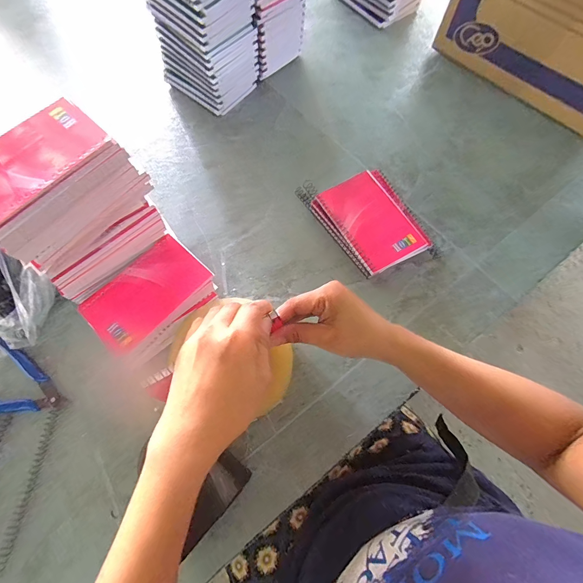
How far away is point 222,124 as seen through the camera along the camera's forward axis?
0.53 meters

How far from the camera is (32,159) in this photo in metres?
0.27

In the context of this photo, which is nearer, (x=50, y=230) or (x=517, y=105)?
(x=50, y=230)

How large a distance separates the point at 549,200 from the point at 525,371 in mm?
1042

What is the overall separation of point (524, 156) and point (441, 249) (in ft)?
0.67

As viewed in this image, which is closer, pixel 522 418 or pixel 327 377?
pixel 522 418

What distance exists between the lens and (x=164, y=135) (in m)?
0.53

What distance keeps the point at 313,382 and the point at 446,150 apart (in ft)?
1.28

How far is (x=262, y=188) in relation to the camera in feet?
1.60

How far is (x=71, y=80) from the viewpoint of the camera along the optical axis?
4.291ft

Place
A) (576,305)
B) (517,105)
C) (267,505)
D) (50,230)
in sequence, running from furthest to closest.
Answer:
1. (576,305)
2. (517,105)
3. (267,505)
4. (50,230)

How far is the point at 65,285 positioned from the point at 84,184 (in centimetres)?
11.9

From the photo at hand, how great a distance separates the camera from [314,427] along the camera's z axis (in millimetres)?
382

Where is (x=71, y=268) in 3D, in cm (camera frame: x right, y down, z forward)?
(-22.7, -2.4, 33.5)

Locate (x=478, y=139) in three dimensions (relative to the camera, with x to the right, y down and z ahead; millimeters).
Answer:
(272, -222, 512)

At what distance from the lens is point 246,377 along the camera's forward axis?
227 millimetres

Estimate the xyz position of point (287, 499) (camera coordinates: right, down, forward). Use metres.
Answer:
(-0.005, 0.220, 0.356)

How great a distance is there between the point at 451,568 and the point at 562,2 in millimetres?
603

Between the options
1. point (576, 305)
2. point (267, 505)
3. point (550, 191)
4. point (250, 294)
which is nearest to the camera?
point (267, 505)

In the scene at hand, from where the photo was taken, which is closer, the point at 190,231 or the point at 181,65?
the point at 190,231

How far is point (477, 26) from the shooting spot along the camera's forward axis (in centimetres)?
50.3

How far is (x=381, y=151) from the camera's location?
0.51 m

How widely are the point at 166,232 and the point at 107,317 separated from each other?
4.55 inches
